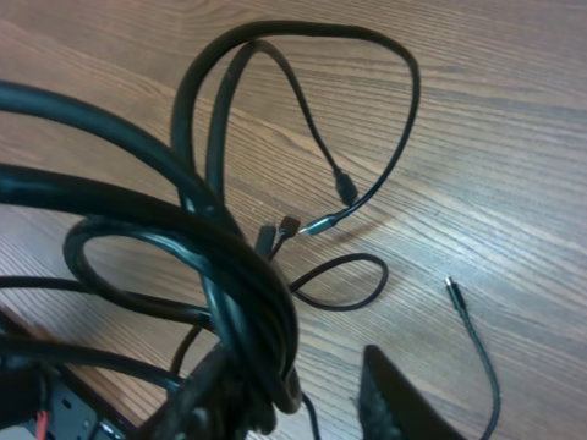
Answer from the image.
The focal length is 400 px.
Relative to the camera, the surface at (x=488, y=198) sits at a depth of 349mm.
The surface at (x=280, y=373) lies at roughly 87mm from the camera.
Taking depth into account, the surface at (x=536, y=237) and the surface at (x=280, y=373) are 323mm apart.
The surface at (x=299, y=58) is at a depth of 443mm.
The distance from the camera to the surface at (x=317, y=216) comes out to 406mm.
Of the surface at (x=526, y=291) and the surface at (x=448, y=65), the camera is closer to the surface at (x=526, y=291).
